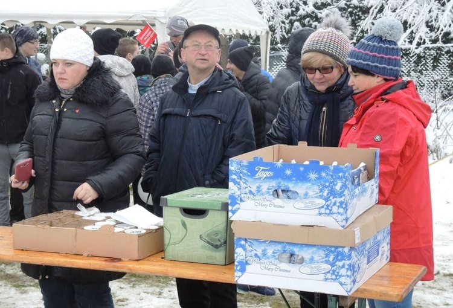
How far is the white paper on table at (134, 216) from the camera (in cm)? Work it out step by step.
Edge pixels: (119, 210), (161, 224)
Physical span ≈ 19.7 cm
Span in the image = √((161 - 119)² + (224 - 210)²) = 44 px
Focal length ≈ 620 px
Distance from the camera = focal length × physical span / span in the image = 620 × 19.7 / 44 = 277.6 cm
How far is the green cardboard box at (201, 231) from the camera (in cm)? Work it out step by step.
Edge pixels: (196, 187), (196, 263)
Physical span ≈ 30.7 cm
Span in the image = 263 - 187 = 76 px
Distance from the camera = focal length × physical span / span in the image = 620 × 30.7 / 76 = 250.4 cm
